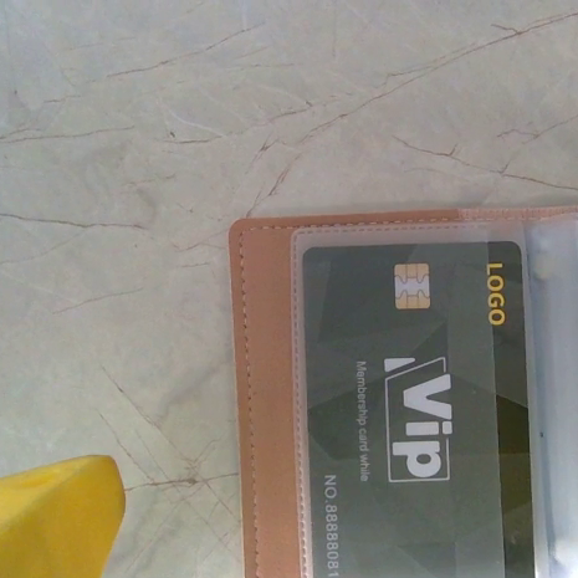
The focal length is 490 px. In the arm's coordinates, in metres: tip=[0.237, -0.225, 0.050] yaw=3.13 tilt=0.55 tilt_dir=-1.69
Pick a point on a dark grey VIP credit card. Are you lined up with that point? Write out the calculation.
Dark grey VIP credit card: pixel (422, 496)
Where the gripper would land: (359, 451)
Error right in the image ≈ 0.015 m
Error up in the image ≈ -0.012 m
Image right, in the arm's axes = (cos(yaw), sin(yaw)) = (cos(3.13), sin(3.13)) = (-1.000, 0.012)
Image up, in the arm's axes = (-sin(yaw), cos(yaw)) = (-0.012, -1.000)
Move = error right × image right + error up × image up = 0.015 × (-1.000, 0.012) + (-0.012) × (-0.012, -1.000) = (-0.015, 0.012) m
Goal = tip + move = (0.237, -0.225) + (-0.015, 0.012) = (0.222, -0.213) m
Distance to move = √((-0.015)² + 0.012²) = 0.019 m
Lined up (within 0.02 m)? 0.019 < 0.02, so yes
